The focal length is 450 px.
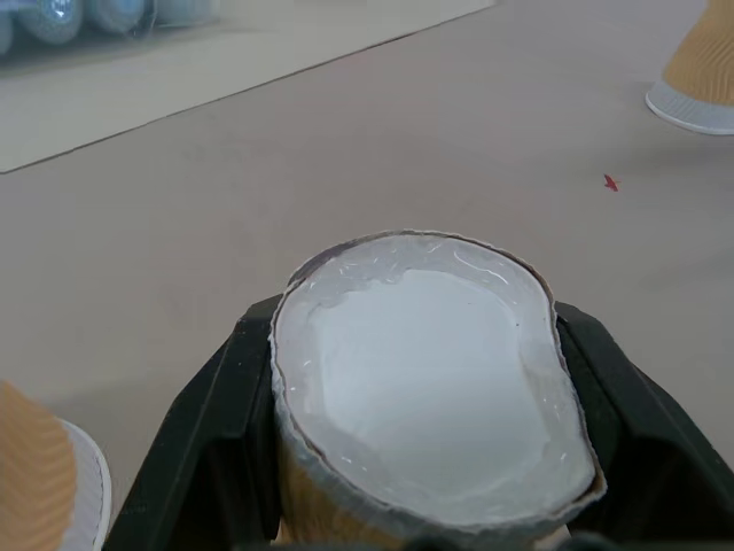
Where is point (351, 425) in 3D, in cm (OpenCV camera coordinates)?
(-0.2, 2.0, 6.2)

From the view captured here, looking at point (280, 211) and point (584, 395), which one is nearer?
point (584, 395)

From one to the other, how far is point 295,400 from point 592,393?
0.140 ft

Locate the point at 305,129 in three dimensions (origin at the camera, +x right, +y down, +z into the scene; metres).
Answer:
(-0.037, -0.090, 0.274)

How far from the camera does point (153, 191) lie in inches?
8.80

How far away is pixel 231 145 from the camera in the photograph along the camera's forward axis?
0.256 metres

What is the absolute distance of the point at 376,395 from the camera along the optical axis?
65mm

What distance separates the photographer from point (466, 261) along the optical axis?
0.257 feet

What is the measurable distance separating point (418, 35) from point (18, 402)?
0.395 m

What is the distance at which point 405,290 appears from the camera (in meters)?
0.077

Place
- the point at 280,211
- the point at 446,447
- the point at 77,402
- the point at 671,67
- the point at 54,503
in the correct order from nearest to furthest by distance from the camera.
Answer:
the point at 446,447 < the point at 54,503 < the point at 77,402 < the point at 280,211 < the point at 671,67

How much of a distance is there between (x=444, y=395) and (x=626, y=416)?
0.079 ft

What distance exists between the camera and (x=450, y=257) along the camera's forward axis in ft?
0.261

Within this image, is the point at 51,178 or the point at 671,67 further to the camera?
the point at 671,67

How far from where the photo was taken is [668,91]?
1.062 ft

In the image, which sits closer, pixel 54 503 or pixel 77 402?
pixel 54 503

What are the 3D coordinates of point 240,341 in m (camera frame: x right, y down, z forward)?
(-0.021, 0.010, 0.075)

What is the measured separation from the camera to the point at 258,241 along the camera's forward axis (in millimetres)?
205

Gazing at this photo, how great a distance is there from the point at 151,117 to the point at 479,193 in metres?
0.197

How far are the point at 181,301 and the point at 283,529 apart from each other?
133 mm

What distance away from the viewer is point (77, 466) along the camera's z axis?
5.17 inches

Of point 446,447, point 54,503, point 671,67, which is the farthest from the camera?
point 671,67
